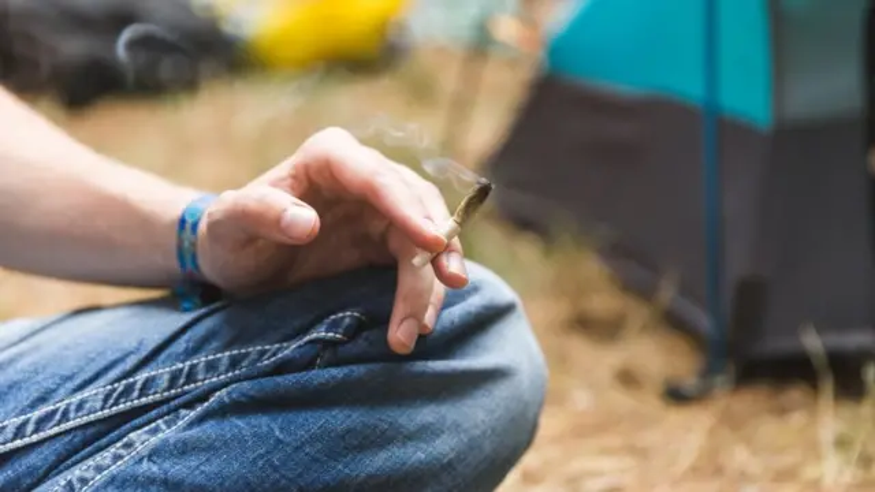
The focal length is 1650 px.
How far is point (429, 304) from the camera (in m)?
0.838
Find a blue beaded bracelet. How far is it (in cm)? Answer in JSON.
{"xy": [189, 254], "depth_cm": 88.8}
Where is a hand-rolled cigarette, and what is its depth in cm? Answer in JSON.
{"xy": [458, 219], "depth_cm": 80.2}
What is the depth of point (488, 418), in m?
0.872
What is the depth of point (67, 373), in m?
0.847
